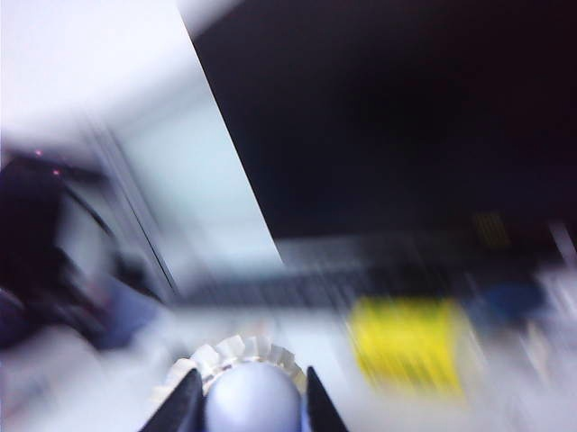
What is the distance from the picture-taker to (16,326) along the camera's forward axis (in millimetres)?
232

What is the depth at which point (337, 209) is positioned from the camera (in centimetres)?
45.6

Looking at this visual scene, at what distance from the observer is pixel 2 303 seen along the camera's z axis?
0.23 m

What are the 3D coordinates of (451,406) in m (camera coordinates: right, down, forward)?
(0.120, 0.146, 0.314)

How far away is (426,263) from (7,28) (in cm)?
107.7

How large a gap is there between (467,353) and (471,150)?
16.4cm

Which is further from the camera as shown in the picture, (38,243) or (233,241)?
(233,241)

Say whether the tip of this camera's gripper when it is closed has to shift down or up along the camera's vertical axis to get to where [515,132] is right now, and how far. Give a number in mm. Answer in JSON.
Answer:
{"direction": "up", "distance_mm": 102}

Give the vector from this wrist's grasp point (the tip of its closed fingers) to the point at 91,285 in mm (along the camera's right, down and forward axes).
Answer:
(-118, 8, 163)

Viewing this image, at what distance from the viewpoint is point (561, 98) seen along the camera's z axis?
0.975 ft

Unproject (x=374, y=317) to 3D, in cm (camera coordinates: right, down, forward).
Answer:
(7.1, 9.0, 36.0)

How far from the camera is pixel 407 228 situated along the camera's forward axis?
0.42m

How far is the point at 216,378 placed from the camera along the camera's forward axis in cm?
10.1

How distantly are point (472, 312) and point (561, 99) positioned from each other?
17.9 centimetres

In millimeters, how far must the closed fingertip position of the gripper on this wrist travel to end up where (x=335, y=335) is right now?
384

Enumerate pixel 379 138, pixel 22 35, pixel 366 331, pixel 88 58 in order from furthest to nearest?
pixel 22 35 > pixel 88 58 > pixel 379 138 > pixel 366 331

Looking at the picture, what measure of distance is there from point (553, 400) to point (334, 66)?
324 millimetres

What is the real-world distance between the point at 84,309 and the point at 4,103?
43.10 inches

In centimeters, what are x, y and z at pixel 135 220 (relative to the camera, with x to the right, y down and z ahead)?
(-34.0, 1.3, 88.4)

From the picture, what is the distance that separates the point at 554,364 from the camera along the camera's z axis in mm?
314

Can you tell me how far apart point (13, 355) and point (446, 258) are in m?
0.40

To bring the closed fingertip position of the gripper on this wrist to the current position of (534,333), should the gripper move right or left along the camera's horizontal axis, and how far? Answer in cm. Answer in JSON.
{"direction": "right", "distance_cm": 17.9}

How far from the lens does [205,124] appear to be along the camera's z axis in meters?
0.68

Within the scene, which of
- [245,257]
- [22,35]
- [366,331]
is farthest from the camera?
[22,35]

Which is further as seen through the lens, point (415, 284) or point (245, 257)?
point (245, 257)

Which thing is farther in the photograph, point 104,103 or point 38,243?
point 104,103

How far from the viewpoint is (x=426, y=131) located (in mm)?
364
